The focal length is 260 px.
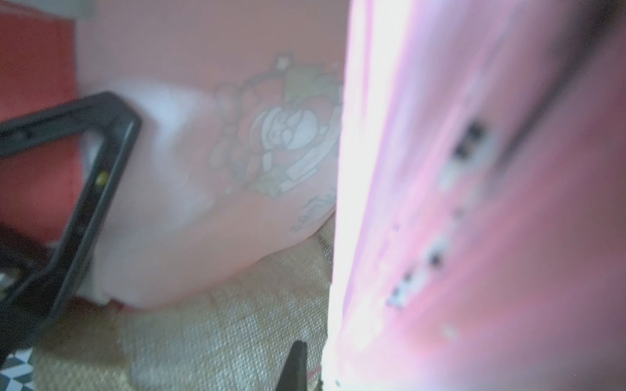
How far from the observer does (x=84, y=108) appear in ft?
0.268

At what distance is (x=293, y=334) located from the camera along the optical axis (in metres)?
0.177

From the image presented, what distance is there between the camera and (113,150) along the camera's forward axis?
0.091 meters

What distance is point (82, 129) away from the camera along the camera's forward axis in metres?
0.085

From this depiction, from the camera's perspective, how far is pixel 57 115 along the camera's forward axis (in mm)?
75

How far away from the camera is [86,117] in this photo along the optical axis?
0.273 feet

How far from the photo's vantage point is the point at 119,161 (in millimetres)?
100

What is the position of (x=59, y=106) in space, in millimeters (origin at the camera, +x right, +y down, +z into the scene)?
(-77, -25, 74)

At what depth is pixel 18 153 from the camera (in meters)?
0.078

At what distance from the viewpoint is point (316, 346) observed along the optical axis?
0.587 feet
